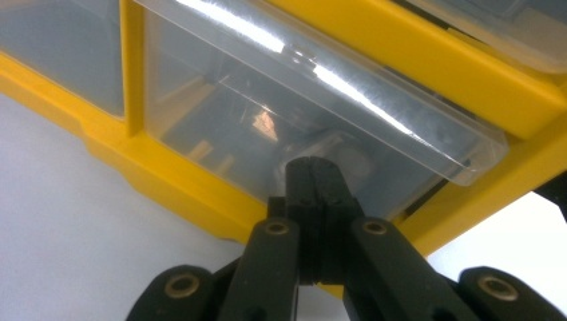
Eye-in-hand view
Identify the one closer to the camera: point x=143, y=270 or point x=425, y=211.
Point x=425, y=211
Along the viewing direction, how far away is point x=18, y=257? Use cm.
Approx. 11.1 centimeters
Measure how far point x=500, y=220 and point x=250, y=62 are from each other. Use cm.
Approx. 24.4 centimeters
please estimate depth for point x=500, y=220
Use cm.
Approx. 22.7 centimeters
